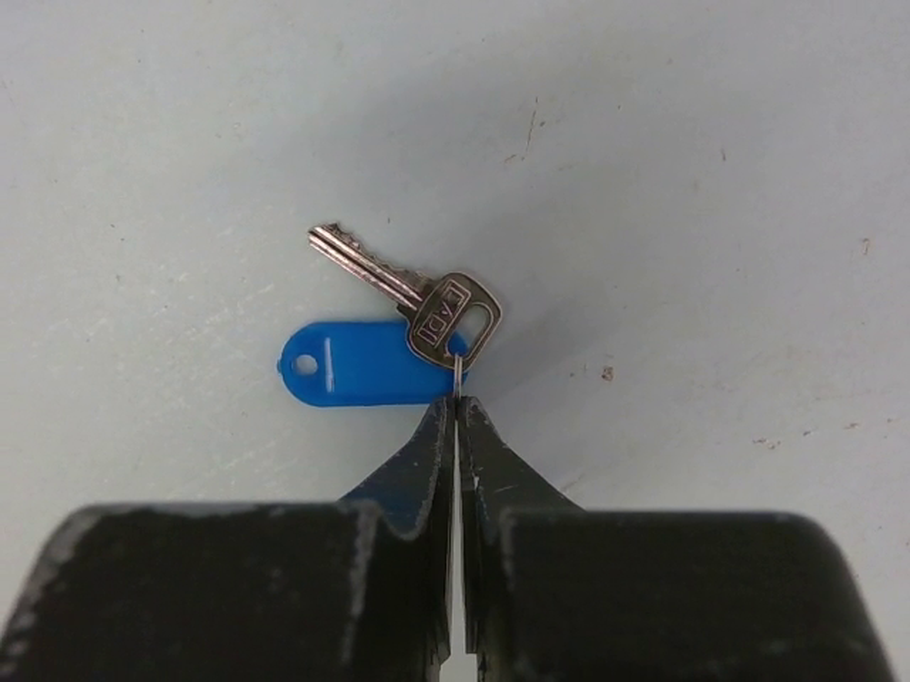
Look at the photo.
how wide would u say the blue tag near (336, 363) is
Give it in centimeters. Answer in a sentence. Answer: The true width of the blue tag near (336, 363) is 2.2 centimeters.
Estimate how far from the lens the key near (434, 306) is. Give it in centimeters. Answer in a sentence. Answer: Seen from the camera, the key near (434, 306) lies at a depth of 14.6 centimeters.
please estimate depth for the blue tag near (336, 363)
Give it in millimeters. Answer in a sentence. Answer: The depth of the blue tag near (336, 363) is 144 millimeters.
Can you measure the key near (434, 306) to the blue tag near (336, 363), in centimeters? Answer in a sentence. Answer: A string stretched from the key near (434, 306) to the blue tag near (336, 363) would measure 2.9 centimeters.
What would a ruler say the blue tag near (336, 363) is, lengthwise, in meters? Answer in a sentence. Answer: Judging from the image, the blue tag near (336, 363) is about 0.038 meters long.
